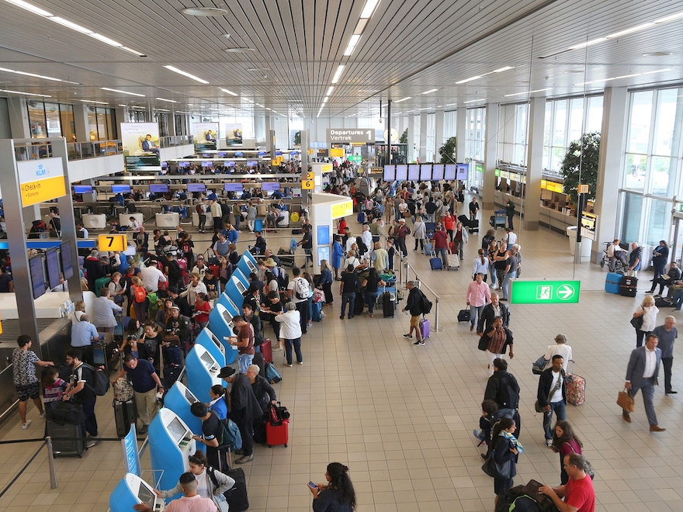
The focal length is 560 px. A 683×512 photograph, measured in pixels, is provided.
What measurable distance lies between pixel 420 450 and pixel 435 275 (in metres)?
9.75

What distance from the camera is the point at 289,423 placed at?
817 cm

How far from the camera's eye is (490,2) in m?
6.17

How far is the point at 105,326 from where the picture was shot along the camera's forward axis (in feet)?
34.7

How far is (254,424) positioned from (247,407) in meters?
0.67

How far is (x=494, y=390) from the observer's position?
22.4 feet

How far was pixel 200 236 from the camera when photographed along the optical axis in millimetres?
23477

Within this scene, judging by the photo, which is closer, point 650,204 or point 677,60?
point 677,60

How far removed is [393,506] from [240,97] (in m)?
20.5

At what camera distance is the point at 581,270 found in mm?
17329

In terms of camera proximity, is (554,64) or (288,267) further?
(288,267)

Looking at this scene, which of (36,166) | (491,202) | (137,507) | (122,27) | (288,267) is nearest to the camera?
(137,507)

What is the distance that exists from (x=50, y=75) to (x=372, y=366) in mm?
10758

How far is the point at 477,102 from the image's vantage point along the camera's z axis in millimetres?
28404

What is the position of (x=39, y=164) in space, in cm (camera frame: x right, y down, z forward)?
(-473, -143, 909)

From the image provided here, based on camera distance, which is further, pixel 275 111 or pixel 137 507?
pixel 275 111

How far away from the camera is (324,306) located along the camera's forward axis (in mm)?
13820

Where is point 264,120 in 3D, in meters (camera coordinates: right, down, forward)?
(-8.83, -15.58, 65.15)

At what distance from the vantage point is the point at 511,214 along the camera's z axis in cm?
2299

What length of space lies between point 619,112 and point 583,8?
1210cm

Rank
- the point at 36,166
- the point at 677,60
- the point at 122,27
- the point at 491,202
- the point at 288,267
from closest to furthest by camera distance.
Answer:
the point at 122,27 < the point at 36,166 < the point at 677,60 < the point at 288,267 < the point at 491,202

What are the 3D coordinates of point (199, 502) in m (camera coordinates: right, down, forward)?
(-1.19, 2.08, 4.81)

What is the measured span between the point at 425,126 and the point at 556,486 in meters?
43.2
